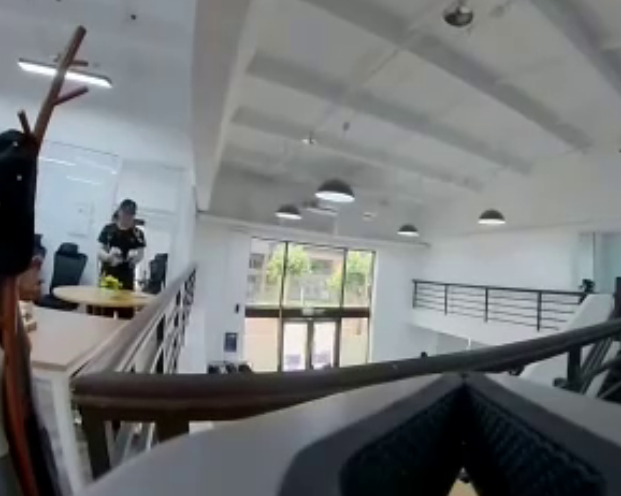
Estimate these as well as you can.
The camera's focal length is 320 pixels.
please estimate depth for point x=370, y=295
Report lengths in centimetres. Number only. 683.3
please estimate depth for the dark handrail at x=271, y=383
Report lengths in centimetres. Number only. 65.5
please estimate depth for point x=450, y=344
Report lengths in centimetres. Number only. 611.4
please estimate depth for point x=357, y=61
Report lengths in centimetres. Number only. 334.0
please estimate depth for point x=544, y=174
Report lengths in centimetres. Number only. 461.2
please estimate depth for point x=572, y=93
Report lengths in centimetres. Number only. 278.2
